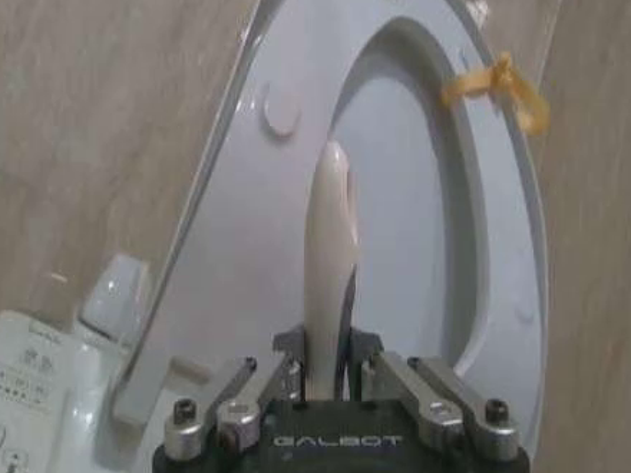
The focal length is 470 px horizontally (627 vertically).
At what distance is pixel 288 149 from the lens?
0.362 metres

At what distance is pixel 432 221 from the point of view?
53.0 cm

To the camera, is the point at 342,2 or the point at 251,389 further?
the point at 342,2

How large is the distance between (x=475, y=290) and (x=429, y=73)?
0.637ft

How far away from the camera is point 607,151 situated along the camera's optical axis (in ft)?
2.791

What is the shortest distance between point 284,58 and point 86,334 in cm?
28.8

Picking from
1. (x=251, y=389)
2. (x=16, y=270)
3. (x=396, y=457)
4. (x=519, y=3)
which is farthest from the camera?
(x=519, y=3)

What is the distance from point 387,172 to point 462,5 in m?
0.222

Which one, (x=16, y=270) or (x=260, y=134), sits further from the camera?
(x=16, y=270)

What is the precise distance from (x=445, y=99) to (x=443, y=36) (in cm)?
5.5

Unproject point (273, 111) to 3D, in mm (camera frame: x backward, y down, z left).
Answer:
(-355, -73, 34)

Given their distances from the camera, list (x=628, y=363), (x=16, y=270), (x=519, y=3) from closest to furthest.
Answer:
1. (x=16, y=270)
2. (x=628, y=363)
3. (x=519, y=3)

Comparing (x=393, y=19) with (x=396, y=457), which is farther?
(x=393, y=19)

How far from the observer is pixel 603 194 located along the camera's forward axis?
0.831 m

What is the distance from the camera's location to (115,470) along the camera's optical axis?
1.151ft

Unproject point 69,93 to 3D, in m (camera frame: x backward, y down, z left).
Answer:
(-0.580, -0.138, 0.318)

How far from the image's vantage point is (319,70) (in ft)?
1.321

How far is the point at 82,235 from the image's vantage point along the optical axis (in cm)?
59.5

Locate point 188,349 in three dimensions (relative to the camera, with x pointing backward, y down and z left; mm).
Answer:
(-346, 63, 96)

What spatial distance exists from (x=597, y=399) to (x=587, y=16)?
628 millimetres

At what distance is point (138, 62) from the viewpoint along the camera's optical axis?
2.051 feet

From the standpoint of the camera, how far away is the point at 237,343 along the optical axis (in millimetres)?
357

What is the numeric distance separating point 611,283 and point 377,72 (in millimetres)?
524
